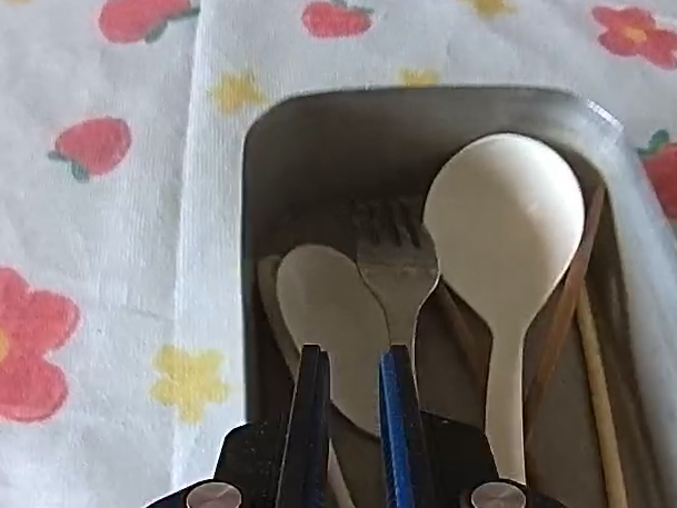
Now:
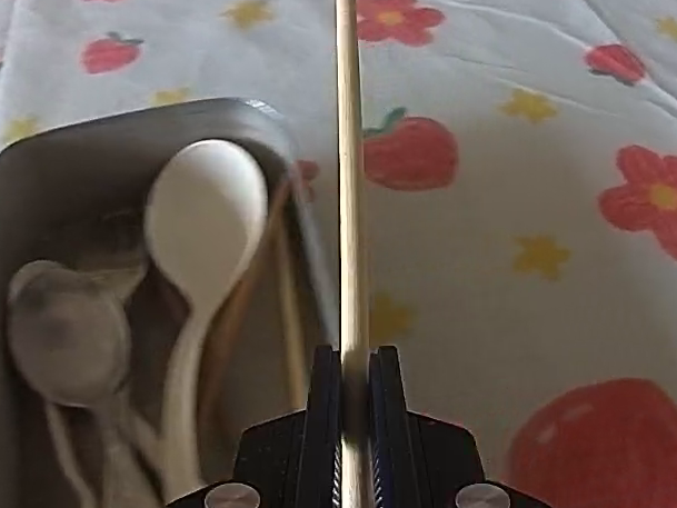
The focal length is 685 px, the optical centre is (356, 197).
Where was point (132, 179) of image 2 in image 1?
[410, 164]
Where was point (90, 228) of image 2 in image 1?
[345, 215]
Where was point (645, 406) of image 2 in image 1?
out of view
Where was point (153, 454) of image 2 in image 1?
hidden
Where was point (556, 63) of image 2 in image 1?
out of view
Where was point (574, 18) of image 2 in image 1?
out of view
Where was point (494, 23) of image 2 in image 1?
out of view
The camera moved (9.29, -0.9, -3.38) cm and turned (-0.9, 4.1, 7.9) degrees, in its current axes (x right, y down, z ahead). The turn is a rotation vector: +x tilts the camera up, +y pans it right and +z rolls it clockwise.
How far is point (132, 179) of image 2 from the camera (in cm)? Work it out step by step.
In image 1: (410, 164)
Lens distortion: too large to triangulate
Depth by eye ~ 27.2 cm
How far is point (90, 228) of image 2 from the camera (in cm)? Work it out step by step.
In image 1: (345, 215)
Lens distortion: too large to triangulate
Depth by eye ~ 27.8 cm
